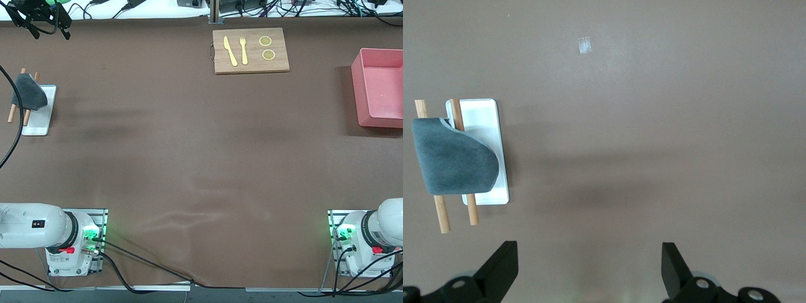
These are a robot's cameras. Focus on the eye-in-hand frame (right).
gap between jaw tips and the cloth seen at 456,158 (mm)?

378 mm

